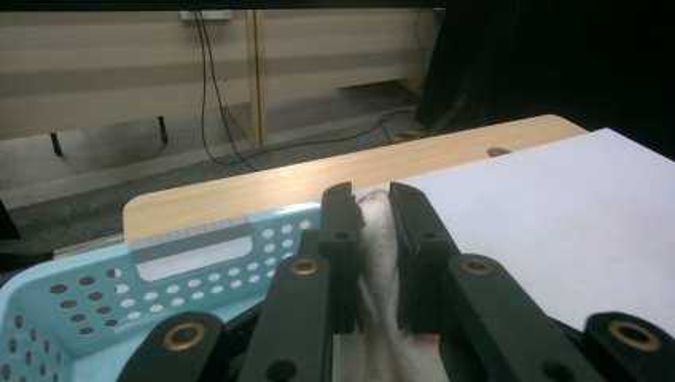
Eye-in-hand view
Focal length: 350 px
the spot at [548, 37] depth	1.21 m
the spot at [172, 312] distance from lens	0.27 m
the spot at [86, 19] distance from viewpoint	1.02 m
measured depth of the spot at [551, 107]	1.24 m
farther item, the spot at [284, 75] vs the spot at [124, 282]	The spot at [284, 75]
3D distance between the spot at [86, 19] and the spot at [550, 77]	1.52 m
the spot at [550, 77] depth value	1.23 m
